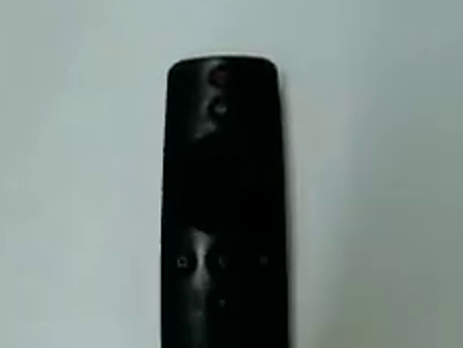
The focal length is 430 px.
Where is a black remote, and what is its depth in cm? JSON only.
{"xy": [226, 336], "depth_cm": 10.7}
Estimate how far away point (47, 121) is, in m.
0.152
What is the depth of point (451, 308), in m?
0.127
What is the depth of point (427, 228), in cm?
13.5
